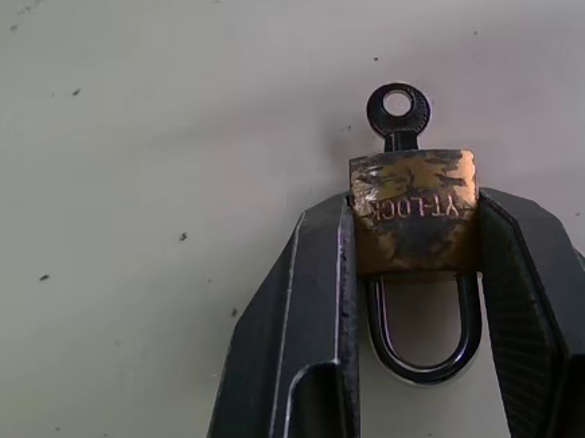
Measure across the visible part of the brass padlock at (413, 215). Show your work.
Actual size ≈ 5.3 cm
Endpoints: (410, 86), (419, 384)
Size in pixels = √((419 - 410)² + (384 - 86)²) = 298 px
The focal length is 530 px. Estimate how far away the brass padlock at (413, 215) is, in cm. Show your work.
Distance from the camera = focal length × actual size / size in pixels = 530 × 5.3 / 298 = 9.4 cm
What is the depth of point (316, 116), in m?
0.118
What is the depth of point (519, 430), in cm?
7.3
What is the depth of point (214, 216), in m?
0.111
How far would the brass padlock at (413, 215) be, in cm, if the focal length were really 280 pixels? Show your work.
Distance from the camera = focal length × actual size / size in pixels = 280 × 5.3 / 298 = 5.0 cm
